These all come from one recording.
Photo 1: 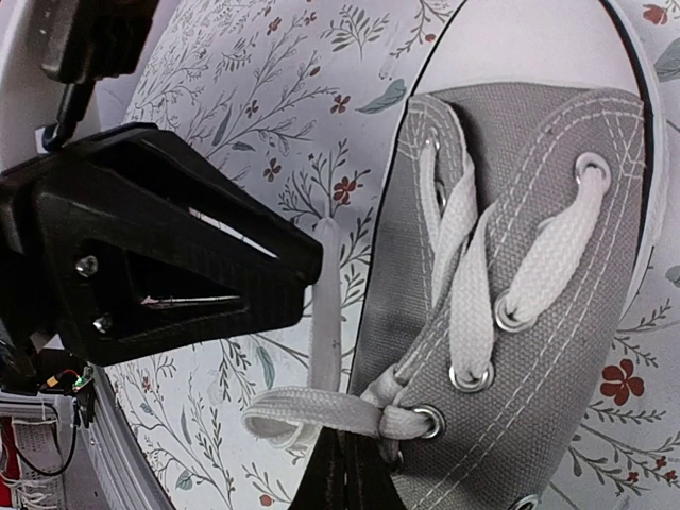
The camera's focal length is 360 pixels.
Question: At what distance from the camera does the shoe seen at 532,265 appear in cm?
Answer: around 6.1 cm

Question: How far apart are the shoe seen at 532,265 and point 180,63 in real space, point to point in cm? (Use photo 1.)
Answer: around 44.5 cm

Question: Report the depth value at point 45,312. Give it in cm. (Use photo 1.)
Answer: around 8.8 cm

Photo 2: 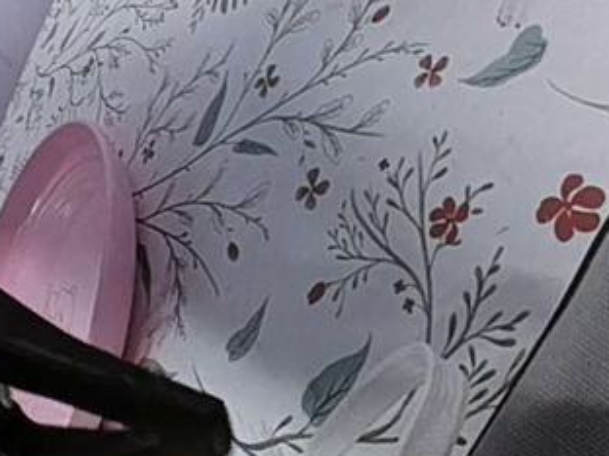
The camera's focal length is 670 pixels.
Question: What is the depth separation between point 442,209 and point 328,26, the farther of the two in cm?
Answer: around 6.3 cm

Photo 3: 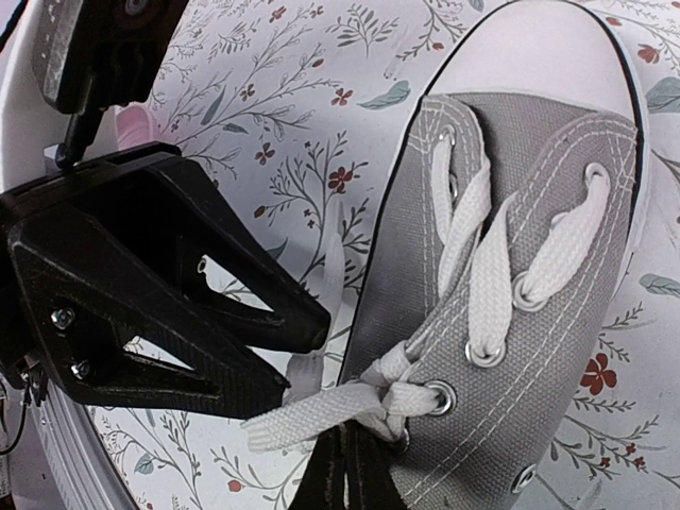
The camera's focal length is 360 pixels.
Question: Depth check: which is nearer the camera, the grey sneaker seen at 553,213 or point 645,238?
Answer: the grey sneaker seen at 553,213

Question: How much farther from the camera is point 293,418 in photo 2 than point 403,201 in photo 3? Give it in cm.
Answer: 7.8 cm

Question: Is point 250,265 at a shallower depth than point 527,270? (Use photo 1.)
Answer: no

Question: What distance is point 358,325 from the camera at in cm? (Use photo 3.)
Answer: around 11.5 cm

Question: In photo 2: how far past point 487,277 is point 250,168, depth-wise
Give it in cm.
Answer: around 8.8 cm

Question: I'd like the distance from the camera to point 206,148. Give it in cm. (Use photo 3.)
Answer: around 23.4 cm

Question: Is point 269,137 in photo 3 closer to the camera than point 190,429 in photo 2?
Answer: no

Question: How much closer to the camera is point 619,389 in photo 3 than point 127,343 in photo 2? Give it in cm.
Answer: 18.9 cm

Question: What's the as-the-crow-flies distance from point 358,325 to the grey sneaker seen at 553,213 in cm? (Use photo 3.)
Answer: around 6.8 cm

